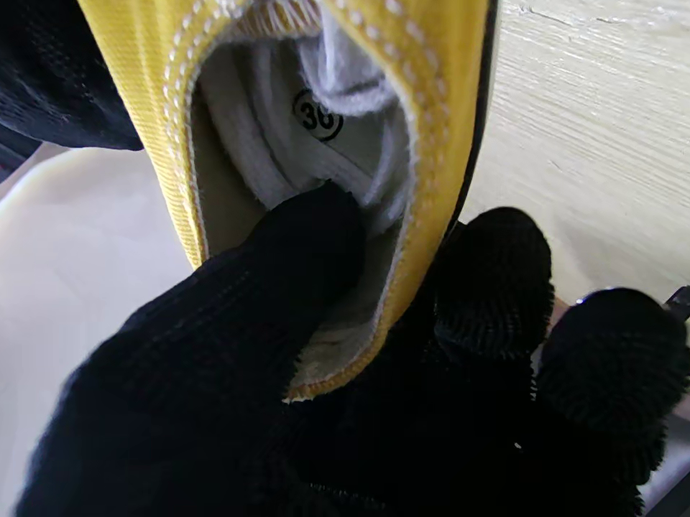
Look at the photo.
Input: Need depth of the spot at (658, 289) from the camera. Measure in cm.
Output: approximately 23.8 centimetres
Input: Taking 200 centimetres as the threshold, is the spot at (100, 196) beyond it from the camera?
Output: nope
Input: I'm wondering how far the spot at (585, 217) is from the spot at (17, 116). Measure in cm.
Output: approximately 27.6 centimetres
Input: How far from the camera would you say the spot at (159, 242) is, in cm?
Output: approximately 66.7 centimetres
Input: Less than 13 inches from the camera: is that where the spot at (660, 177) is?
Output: yep
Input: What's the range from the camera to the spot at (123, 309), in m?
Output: approximately 0.624 metres
